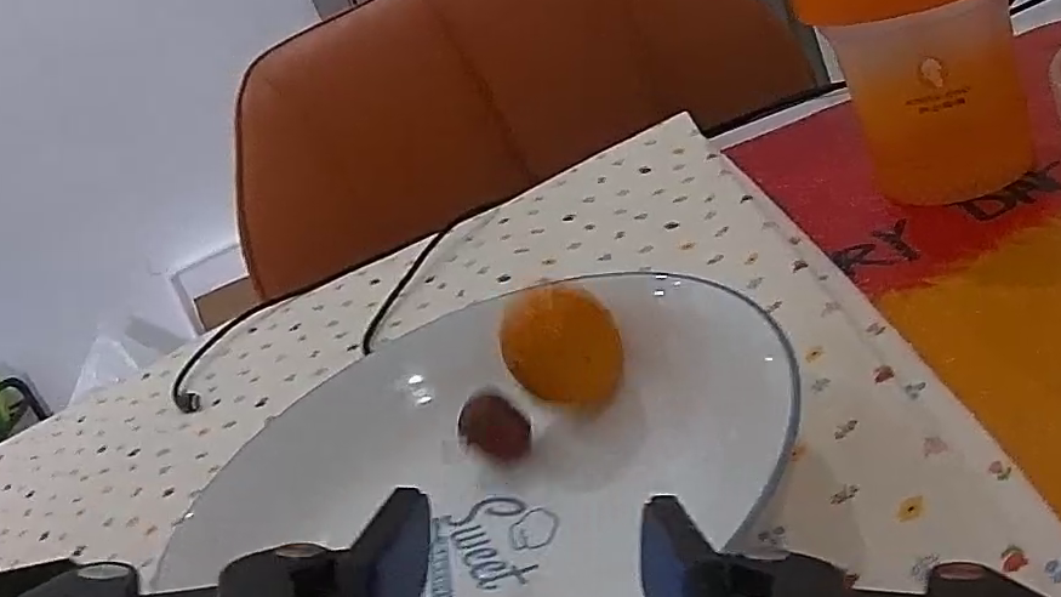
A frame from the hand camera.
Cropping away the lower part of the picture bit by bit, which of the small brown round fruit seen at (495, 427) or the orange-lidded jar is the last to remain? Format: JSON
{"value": "the orange-lidded jar"}
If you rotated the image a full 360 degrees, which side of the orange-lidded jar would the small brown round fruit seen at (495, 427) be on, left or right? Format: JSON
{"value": "left"}
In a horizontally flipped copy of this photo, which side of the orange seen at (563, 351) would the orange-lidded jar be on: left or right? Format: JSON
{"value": "left"}
